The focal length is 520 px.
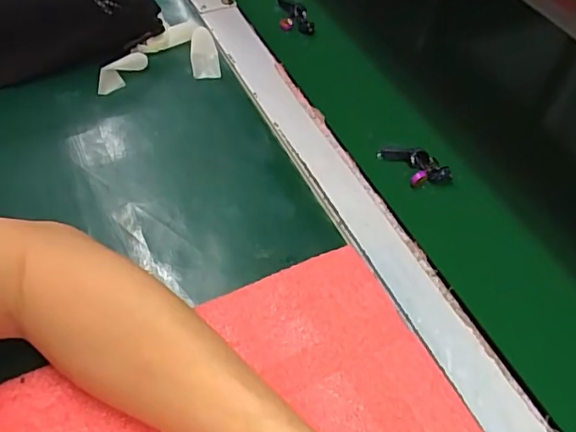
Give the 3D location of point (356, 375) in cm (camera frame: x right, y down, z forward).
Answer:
(3.7, 8.7, 28.2)

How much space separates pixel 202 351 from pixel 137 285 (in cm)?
4.7

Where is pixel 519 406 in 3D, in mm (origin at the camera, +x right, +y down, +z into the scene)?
(128, 105, 286)

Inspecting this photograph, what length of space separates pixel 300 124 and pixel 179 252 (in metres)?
0.147

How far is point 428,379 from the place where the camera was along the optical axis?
11.14 inches

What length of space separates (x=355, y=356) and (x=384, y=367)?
0.017 m

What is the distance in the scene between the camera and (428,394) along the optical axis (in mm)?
277

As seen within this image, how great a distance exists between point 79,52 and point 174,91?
3.27 inches

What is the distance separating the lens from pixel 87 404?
0.267 m

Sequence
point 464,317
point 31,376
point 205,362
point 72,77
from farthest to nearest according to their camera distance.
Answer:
point 72,77, point 464,317, point 31,376, point 205,362

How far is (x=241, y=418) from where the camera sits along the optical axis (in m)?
0.214

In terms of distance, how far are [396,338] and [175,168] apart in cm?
19.7

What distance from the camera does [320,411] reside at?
270 mm

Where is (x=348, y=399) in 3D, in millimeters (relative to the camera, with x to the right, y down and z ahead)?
(32, 97, 275)

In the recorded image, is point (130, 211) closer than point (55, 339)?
No

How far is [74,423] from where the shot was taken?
0.854ft

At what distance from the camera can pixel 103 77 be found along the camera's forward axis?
17.01 inches

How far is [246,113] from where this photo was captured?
1.383 ft

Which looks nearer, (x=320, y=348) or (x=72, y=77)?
(x=320, y=348)

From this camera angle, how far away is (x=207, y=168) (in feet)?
1.253

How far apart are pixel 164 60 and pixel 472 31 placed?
1.176 ft

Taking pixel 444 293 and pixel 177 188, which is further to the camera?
pixel 177 188

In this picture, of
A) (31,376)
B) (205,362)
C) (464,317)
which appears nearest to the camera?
(205,362)
